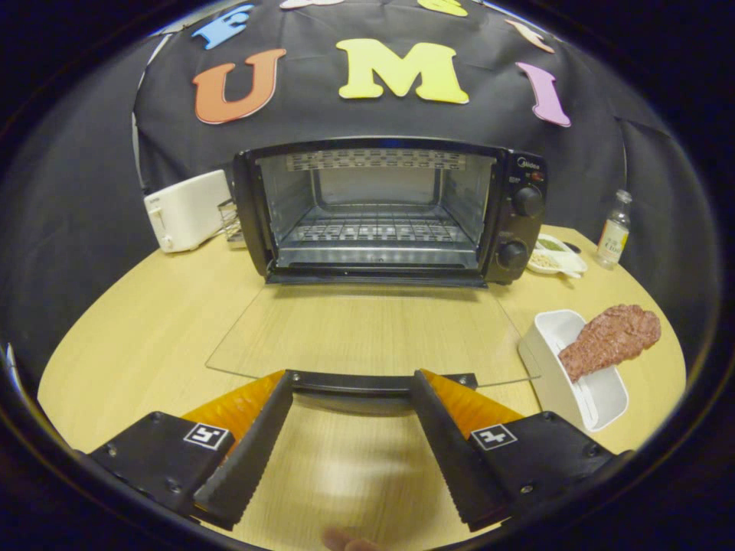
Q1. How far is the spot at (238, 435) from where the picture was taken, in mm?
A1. About 67 mm.

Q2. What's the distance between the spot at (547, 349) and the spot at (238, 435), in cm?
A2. About 22.2 cm.

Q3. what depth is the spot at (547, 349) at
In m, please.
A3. About 0.157 m.

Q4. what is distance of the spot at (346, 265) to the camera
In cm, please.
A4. About 29.4 cm.

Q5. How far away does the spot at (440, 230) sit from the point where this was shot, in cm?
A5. About 34.8 cm.

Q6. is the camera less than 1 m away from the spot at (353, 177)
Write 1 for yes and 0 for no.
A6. 1

